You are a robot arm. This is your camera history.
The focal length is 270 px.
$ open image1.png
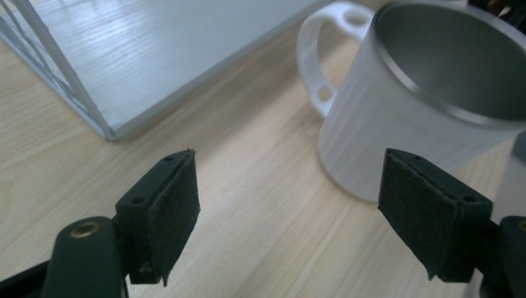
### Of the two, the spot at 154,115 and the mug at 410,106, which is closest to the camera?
mug at 410,106

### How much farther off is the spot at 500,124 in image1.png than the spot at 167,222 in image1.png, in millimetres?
33

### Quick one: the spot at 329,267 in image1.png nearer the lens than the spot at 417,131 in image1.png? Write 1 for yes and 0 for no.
0

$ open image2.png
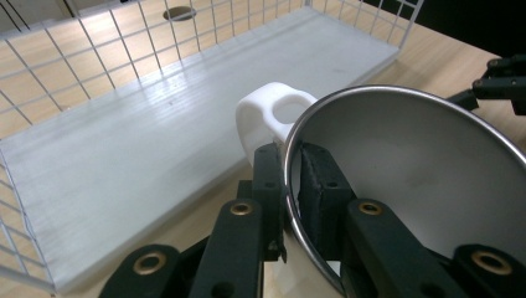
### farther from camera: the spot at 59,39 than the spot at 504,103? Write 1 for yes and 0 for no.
1

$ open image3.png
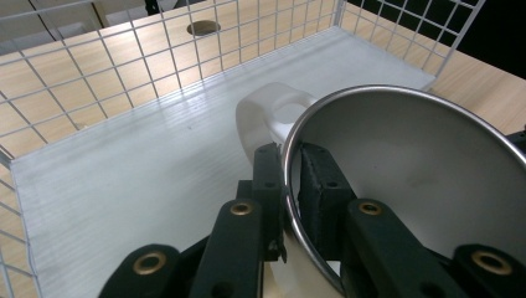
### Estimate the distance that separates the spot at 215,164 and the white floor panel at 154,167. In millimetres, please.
48

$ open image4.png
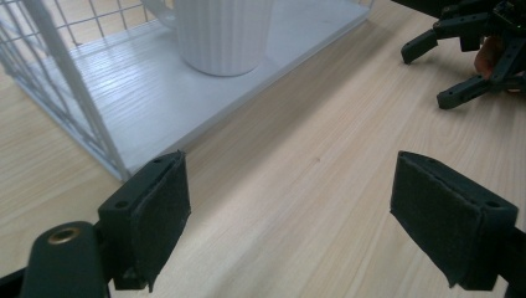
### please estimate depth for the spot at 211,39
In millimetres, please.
212

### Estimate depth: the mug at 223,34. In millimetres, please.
209

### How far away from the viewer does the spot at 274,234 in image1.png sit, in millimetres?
172

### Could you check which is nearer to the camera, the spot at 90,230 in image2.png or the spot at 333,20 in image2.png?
spot at 90,230 in image2.png

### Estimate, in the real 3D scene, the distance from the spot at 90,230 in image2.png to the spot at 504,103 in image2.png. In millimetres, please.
403

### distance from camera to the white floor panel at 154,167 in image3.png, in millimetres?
214

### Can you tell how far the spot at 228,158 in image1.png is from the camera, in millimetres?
195

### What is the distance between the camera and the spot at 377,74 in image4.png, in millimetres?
312

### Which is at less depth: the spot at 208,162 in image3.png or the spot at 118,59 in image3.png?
spot at 208,162 in image3.png

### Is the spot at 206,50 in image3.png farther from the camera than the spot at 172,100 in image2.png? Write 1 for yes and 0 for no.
1

